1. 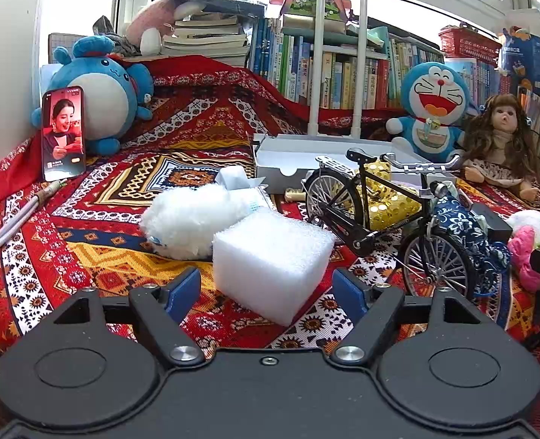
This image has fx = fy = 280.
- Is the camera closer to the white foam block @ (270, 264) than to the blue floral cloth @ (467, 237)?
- Yes.
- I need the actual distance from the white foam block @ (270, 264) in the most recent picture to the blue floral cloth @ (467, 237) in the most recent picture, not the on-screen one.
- About 167 mm.
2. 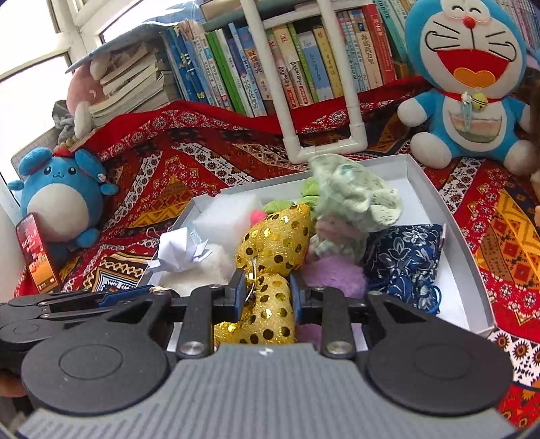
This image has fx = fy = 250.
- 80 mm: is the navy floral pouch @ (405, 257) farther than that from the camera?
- Yes.
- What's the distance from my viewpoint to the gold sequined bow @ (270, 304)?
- About 122 mm.
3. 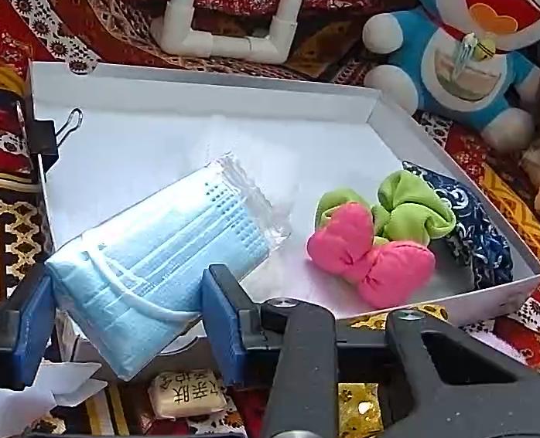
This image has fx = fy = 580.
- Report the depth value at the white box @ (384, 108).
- About 489 mm.
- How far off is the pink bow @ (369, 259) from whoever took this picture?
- About 309 mm.
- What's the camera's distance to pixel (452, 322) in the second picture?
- About 132 mm.
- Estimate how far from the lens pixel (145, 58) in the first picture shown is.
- About 482 mm.
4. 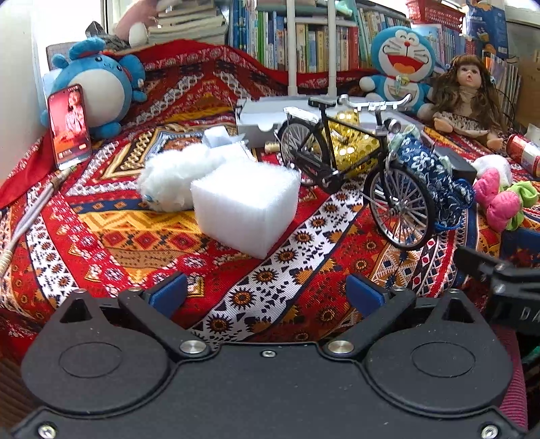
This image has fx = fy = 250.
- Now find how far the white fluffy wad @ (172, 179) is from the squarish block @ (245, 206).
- About 90 mm.
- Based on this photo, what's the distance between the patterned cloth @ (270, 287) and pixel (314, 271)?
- About 32 mm.
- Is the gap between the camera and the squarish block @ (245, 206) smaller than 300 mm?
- Yes.
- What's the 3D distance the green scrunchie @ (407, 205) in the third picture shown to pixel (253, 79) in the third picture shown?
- About 167 mm.
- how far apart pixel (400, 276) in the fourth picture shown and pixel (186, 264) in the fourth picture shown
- About 153 mm.
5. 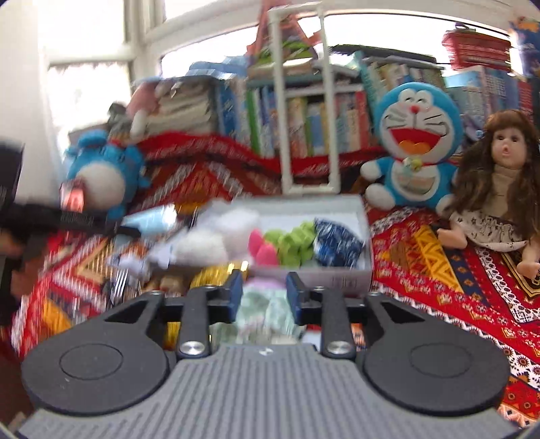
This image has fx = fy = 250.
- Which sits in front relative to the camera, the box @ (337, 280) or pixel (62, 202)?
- The box @ (337, 280).
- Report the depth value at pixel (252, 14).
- About 600 mm.
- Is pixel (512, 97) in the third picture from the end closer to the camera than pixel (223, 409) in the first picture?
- No.
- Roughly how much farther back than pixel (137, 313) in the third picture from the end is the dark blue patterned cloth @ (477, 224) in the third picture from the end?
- About 212 mm.
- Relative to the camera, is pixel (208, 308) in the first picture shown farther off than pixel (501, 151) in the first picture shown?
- No.
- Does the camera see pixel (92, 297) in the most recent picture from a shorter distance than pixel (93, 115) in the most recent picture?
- Yes.
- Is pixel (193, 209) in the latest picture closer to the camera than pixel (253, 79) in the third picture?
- No.
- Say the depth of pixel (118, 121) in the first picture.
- About 473 mm.
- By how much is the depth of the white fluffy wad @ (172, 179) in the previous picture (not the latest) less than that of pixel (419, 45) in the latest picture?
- 302 mm.
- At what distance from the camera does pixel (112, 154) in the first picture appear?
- About 485 mm.
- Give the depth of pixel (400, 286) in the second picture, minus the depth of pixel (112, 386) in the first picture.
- 100 mm.
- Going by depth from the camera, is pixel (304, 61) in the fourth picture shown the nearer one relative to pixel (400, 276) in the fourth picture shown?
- No.
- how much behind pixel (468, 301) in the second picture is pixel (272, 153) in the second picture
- About 307 mm.
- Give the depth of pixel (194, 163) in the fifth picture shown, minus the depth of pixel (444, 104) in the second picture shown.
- 360 mm.
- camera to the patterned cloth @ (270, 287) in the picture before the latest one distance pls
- About 155 mm.
